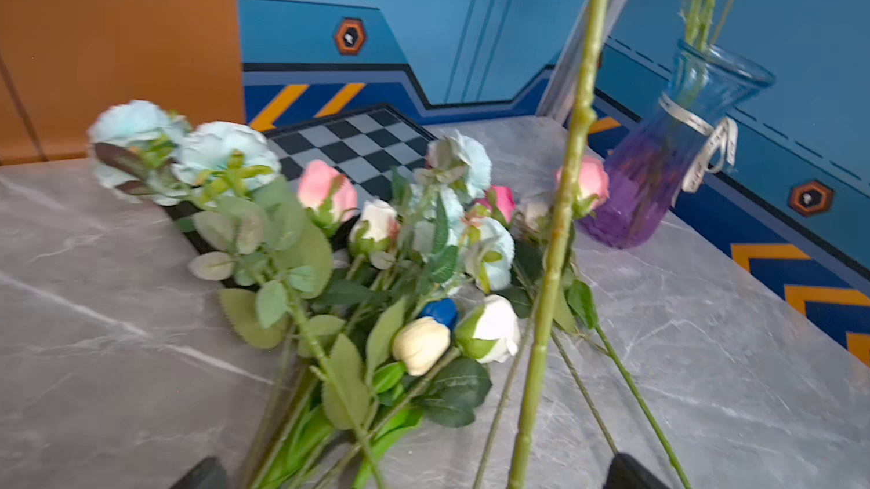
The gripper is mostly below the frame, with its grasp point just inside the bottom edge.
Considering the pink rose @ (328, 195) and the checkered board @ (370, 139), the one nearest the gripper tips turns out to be the pink rose.
